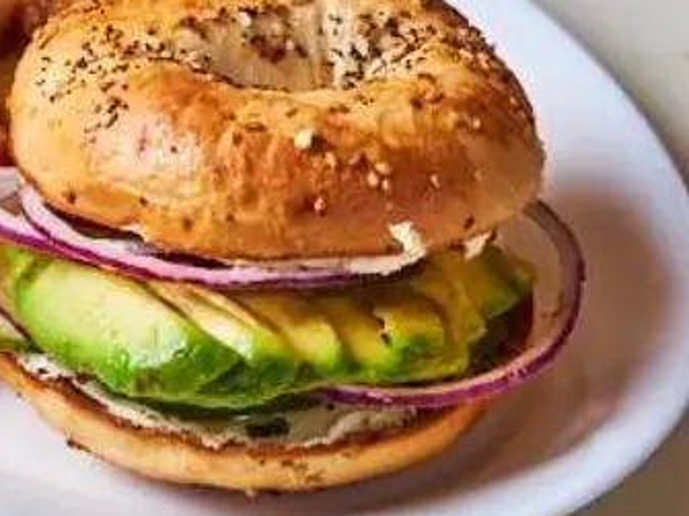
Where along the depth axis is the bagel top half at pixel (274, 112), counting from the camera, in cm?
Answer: 82.5 centimetres.
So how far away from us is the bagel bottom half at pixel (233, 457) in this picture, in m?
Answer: 0.811 metres.
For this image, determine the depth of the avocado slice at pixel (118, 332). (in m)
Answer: 0.806 metres.
